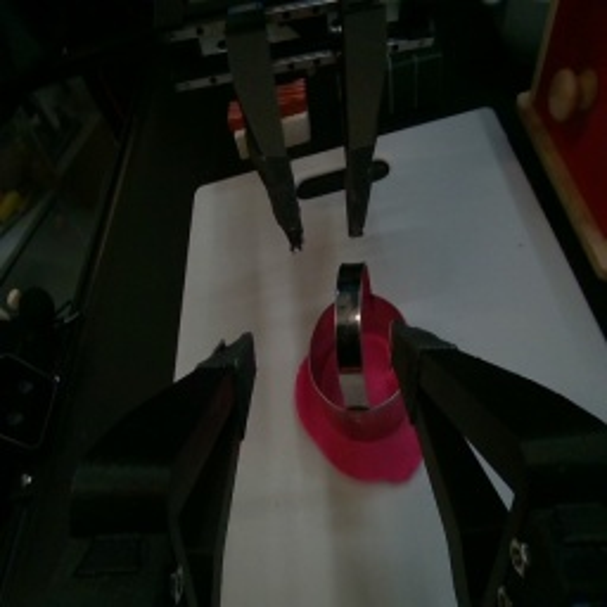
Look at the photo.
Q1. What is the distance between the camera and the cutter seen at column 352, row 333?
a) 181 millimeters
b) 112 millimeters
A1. a)

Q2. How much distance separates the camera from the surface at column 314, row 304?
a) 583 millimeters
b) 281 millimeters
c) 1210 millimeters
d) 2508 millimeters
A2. b)

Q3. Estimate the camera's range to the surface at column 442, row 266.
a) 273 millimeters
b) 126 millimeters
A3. a)

